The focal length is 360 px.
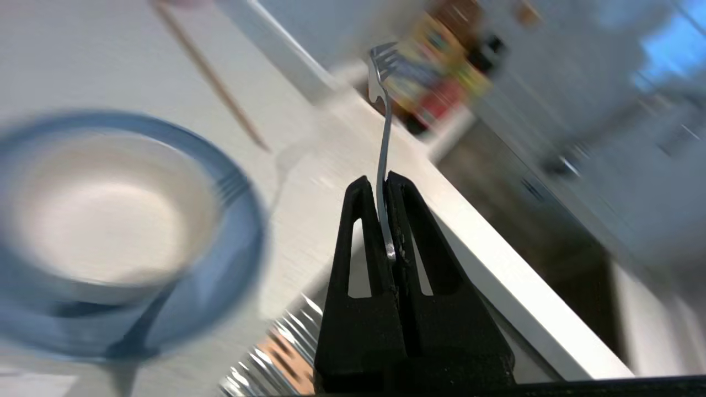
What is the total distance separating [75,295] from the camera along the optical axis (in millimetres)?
236

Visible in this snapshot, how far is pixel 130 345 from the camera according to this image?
0.751 ft

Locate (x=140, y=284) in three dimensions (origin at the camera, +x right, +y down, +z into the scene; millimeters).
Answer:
(-151, 58, 254)

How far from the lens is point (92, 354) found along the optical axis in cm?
22.3

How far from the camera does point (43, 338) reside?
0.22 meters

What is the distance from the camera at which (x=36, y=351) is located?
21.2 centimetres

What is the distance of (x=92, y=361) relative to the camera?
0.724 ft

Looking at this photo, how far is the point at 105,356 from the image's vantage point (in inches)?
8.83

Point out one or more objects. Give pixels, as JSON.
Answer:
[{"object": "fork", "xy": [385, 134]}]

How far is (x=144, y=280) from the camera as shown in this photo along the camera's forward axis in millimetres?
257
